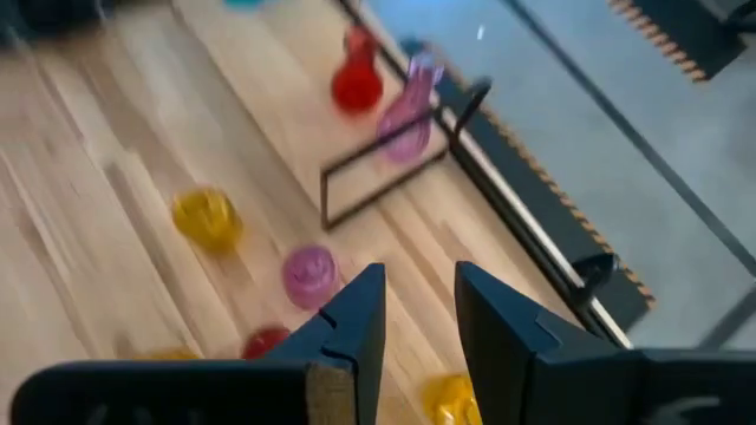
From the camera's view, to catch the yellow vase at 206,218 before it topples sideways into the red vase at 358,83, put the support on its right or left side? Answer: Right.
Suppose the yellow vase at 206,218 gets carried past the red vase at 358,83 to its far side. Would it go left or right across the image? Answer: Right.
